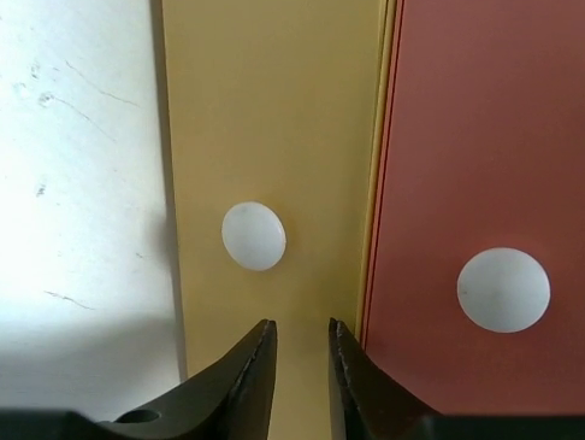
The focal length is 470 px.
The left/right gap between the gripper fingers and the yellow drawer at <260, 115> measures 1 centimeter to the left.
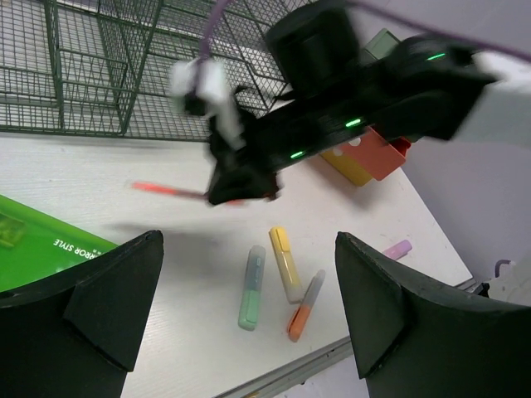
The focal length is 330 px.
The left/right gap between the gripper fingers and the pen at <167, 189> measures 13 centimeters to the left.
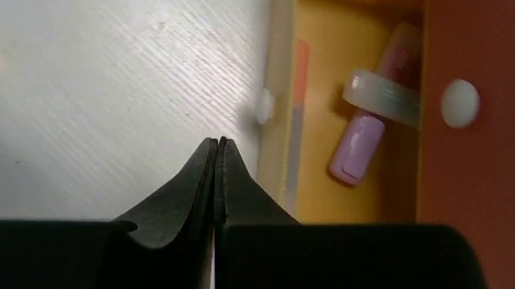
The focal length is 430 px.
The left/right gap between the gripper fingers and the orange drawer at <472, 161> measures 11 centimeters to the right.
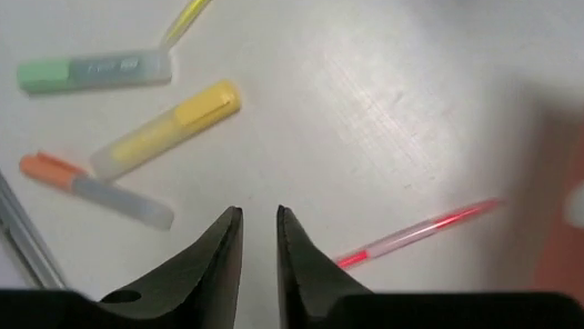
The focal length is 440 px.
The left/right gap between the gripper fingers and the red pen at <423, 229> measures 11 centimeters to the right.
